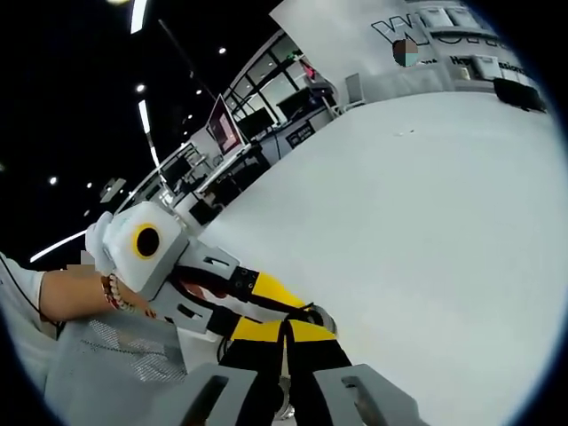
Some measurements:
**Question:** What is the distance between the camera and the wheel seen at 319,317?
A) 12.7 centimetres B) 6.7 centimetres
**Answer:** A) 12.7 centimetres

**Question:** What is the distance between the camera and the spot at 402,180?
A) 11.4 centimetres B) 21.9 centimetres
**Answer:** B) 21.9 centimetres

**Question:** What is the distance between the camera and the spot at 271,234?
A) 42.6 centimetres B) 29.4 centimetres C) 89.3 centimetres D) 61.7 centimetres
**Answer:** B) 29.4 centimetres

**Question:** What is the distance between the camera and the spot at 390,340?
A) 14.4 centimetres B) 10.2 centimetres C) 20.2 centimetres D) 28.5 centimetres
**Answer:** B) 10.2 centimetres

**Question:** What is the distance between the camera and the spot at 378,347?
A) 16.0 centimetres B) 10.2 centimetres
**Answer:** B) 10.2 centimetres

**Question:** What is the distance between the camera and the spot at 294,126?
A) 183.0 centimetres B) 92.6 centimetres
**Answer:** A) 183.0 centimetres

